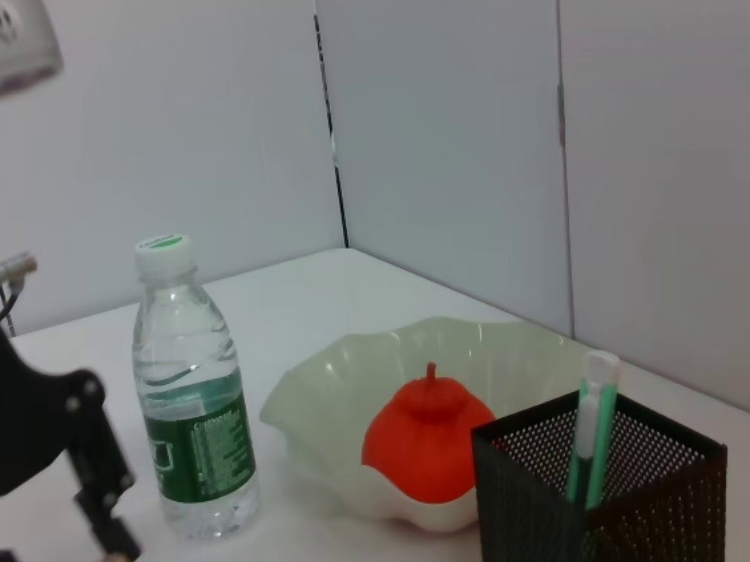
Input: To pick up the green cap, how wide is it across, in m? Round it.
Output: 0.03 metres, roughly.
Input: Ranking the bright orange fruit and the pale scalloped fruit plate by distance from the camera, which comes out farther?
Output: the pale scalloped fruit plate
